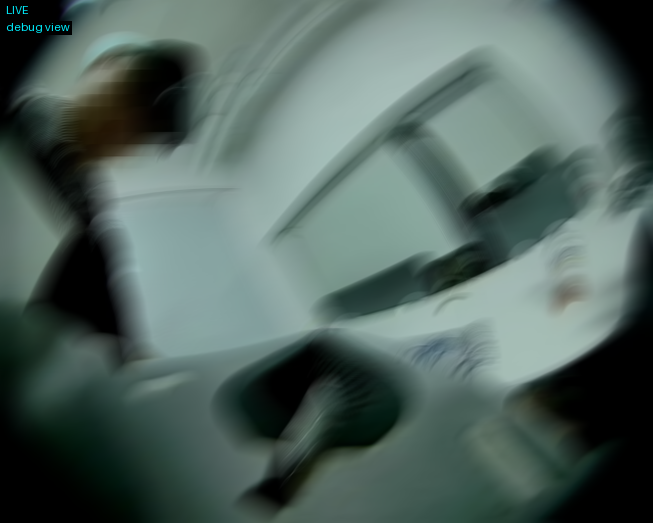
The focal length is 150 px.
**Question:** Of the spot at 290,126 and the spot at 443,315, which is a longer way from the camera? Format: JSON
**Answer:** {"result": "spot at 290,126"}

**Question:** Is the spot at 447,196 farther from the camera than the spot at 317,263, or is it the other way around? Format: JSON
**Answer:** {"result": "spot at 317,263"}

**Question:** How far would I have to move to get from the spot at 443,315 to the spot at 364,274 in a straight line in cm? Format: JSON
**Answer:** {"result_cm": 64.6}

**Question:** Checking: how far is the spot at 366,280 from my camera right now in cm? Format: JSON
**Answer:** {"result_cm": 93.7}

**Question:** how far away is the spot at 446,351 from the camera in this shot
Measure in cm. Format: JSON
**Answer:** {"result_cm": 36.5}

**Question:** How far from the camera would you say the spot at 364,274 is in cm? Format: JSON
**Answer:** {"result_cm": 114.1}

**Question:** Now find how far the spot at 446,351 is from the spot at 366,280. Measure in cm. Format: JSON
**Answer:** {"result_cm": 60.5}

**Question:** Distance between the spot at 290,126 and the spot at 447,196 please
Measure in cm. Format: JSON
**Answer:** {"result_cm": 127.0}

